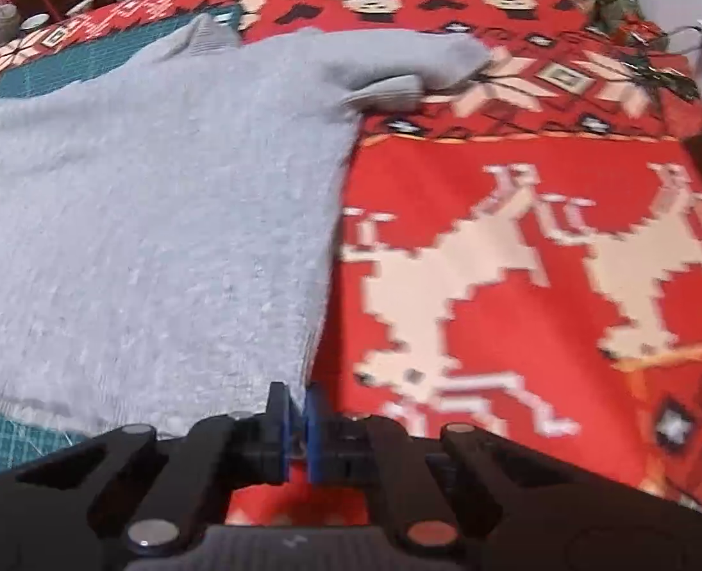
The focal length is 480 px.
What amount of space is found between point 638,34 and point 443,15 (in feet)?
2.850

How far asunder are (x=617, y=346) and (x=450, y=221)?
0.359 feet

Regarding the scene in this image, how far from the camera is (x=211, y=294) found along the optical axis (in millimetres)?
232

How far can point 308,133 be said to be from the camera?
0.277m

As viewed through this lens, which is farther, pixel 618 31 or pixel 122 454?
pixel 618 31

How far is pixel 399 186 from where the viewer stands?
265mm

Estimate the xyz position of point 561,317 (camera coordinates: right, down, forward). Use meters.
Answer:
(0.103, 0.015, 0.218)

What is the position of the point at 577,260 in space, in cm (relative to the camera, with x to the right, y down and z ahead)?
(12.0, -1.3, 23.2)

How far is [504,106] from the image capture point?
296 mm

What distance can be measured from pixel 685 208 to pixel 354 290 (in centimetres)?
21.6

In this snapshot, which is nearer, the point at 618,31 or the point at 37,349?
the point at 37,349

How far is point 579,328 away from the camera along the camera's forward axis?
0.214 m

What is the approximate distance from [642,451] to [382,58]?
272 mm

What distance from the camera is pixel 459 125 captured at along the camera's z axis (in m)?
0.288

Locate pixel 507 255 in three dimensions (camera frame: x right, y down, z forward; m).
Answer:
(0.081, -0.015, 0.237)

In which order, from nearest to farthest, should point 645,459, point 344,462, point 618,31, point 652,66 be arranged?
point 344,462 < point 645,459 < point 652,66 < point 618,31

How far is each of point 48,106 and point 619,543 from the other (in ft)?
1.428

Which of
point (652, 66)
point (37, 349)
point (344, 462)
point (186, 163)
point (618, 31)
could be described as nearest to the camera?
point (344, 462)

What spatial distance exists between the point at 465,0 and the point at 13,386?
0.462m

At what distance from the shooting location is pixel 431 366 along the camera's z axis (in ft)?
0.693

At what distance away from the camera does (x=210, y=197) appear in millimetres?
262

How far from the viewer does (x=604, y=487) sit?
0.215 ft

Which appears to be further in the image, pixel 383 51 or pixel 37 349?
pixel 383 51
